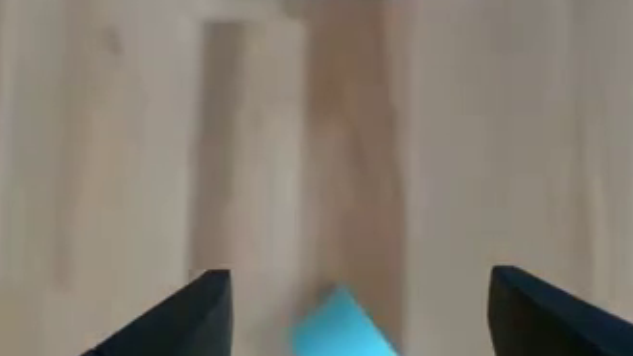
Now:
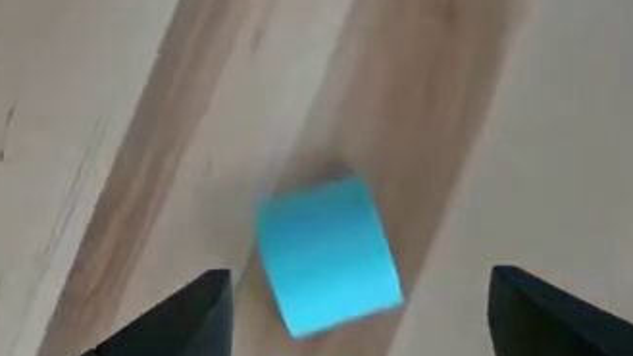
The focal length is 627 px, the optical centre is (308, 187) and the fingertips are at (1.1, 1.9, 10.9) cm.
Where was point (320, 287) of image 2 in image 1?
out of view
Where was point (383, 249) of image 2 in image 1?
[374, 330]
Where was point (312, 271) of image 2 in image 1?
out of view
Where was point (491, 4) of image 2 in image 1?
[388, 150]
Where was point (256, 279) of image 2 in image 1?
out of view
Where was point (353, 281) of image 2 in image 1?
[361, 353]
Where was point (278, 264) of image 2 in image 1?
out of view
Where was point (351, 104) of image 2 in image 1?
[322, 241]
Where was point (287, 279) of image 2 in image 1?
out of view
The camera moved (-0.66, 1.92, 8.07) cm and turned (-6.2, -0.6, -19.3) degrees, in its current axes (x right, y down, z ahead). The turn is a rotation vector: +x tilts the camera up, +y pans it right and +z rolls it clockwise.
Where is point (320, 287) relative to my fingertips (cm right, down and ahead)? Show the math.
In image 1: out of view, so can't triangulate
Depth ≈ 15.3 cm
Right of the camera = (x - centre x) · depth / focal length = (320 - 308) · 15.3 / 627 = 0.3 cm
Down from the camera = (y - centre y) · depth / focal length = (287 - 187) · 15.3 / 627 = 2.4 cm
From the fingertips = (right, down, depth) - fingertips = (0.3, 2.4, 15.3) - (1.1, 1.9, 10.9) = (-0.8, 0.5, 4.4) cm
Would closing now pinch that exact spot? no
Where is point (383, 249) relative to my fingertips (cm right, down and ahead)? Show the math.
In image 1: (374, 330)
Lens distortion: small
With the camera's turn undone = (374, 330) rotated by (6.2, 0.6, 19.3) degrees = (340, 276)
Parallax in x = 340 - 383 = -43 px
Pixels from centre = 340 - 308 = 32 px
Depth = (focal length · move right - pixels from centre · move ahead) / parallax = (627 · (-0.66) - 32 · 8.07) / (-43) = (-413.82 - 258.24) / (-43) = -672.06 / (-43) = 15.6 cm
Right of the camera = (x - centre x) · depth / focal length = (383 - 308) · 15.6 / 627 = 1.9 cm
Down from the camera = (y - centre y) · depth / focal length = (249 - 187) · 15.6 / 627 = 1.5 cm
From the fingertips = (right, down, depth) - fingertips = (1.9, 1.5, 15.6) - (1.1, 1.9, 10.9) = (0.8, -0.4, 4.7) cm
Would closing now pinch that exact spot? no
